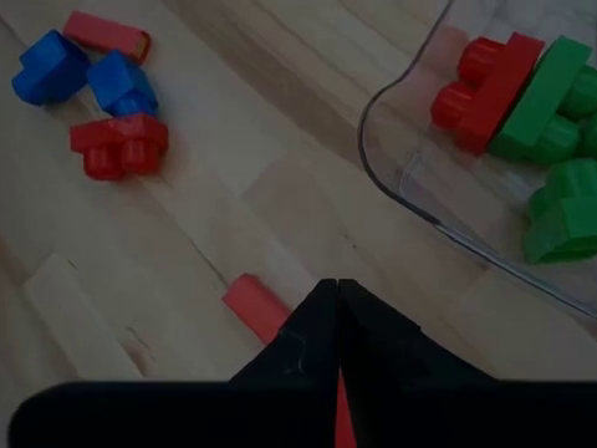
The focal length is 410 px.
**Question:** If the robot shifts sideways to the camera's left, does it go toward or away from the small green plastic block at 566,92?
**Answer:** Away from

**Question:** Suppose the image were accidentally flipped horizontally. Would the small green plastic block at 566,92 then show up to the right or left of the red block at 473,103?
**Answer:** Left

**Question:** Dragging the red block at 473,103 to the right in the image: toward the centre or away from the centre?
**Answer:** Away from the centre

